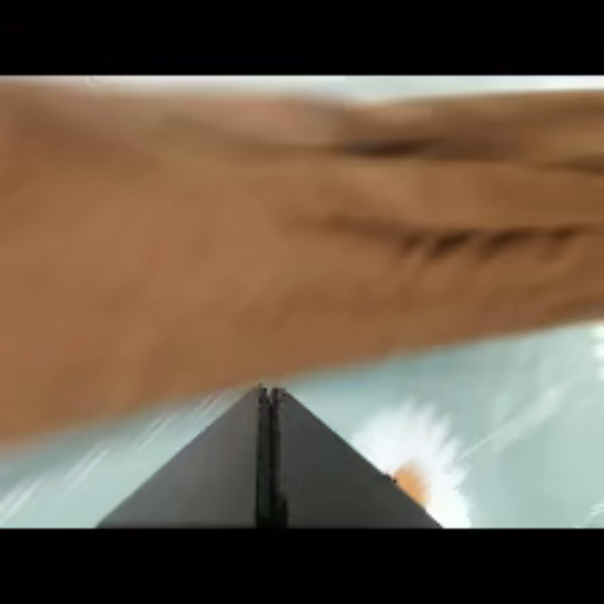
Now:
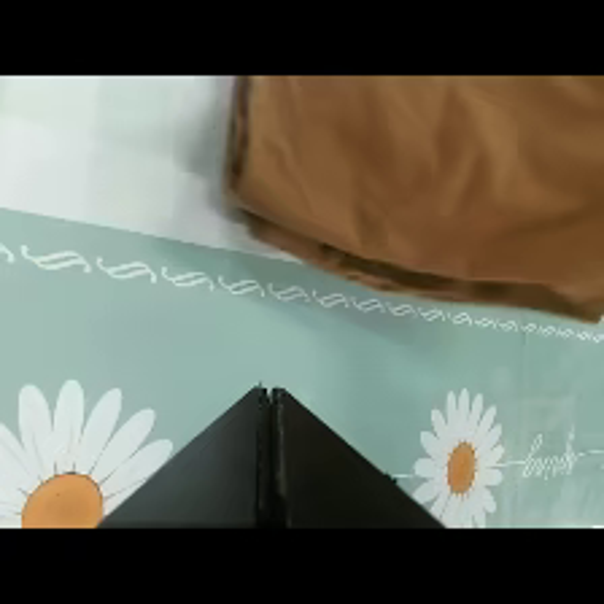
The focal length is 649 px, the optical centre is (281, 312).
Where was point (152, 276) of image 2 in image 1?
out of view
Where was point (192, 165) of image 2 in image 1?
out of view
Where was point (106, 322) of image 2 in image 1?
out of view
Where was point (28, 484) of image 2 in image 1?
out of view
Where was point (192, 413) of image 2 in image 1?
out of view
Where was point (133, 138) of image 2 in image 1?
out of view
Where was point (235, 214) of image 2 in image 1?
out of view
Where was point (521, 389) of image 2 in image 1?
[458, 366]
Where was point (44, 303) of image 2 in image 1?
out of view
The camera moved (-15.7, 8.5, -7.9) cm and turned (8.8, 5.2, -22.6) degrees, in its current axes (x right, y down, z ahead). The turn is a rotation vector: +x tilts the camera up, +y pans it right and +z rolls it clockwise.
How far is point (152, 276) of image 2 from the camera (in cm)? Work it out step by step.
Same point in image 1: out of view, so can't triangulate
Depth ~ 32.0 cm
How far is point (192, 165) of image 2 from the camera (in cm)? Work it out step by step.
Same point in image 1: out of view, so can't triangulate
Depth ~ 33.6 cm
